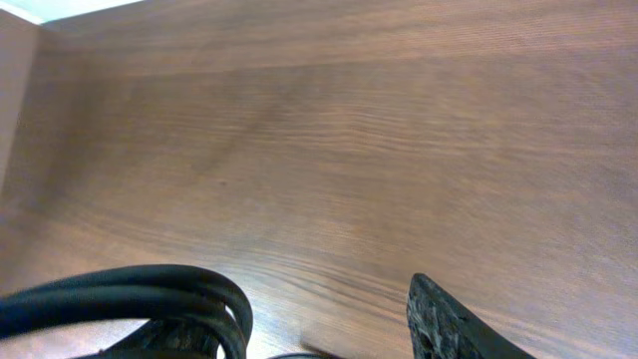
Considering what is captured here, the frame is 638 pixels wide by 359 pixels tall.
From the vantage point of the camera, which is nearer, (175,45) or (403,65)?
(403,65)

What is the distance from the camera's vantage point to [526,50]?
300 mm

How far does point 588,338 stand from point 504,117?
0.630 feet

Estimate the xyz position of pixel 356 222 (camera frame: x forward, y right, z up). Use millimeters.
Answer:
(347, 43, -48)

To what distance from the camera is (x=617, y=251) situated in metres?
0.251

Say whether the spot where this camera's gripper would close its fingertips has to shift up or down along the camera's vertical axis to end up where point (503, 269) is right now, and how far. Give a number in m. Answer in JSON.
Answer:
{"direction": "down", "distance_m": 0.046}

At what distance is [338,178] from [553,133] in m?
0.205

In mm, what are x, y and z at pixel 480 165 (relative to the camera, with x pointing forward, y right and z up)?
(303, 154, 12)

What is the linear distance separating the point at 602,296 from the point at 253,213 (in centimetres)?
34.4

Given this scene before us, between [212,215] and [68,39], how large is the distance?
58.6 centimetres

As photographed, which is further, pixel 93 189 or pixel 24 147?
pixel 24 147

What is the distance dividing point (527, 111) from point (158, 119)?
50.2 centimetres

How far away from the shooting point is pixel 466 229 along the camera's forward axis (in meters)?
0.300

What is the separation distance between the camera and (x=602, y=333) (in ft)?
0.813

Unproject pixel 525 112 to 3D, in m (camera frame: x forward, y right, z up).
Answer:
(0.293, 0.191, 0.060)

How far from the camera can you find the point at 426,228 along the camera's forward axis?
0.316 metres

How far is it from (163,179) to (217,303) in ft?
1.502

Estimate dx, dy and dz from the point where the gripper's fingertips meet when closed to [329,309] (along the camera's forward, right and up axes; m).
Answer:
(0.251, 0.014, -0.106)

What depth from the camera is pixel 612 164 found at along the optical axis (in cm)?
26.0

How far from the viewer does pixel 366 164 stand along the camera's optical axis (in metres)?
0.353

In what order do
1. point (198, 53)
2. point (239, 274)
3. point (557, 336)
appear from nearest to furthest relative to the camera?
point (557, 336) → point (239, 274) → point (198, 53)

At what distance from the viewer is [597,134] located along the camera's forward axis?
26.7 centimetres

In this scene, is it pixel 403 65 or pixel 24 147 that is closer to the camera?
pixel 403 65

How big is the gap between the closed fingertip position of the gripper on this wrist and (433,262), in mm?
245

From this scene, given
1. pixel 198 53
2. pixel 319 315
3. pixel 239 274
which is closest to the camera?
pixel 319 315

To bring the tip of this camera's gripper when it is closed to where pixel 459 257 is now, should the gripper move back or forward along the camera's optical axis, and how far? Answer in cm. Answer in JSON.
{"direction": "forward", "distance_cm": 20.4}

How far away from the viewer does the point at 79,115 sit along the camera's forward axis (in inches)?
24.58
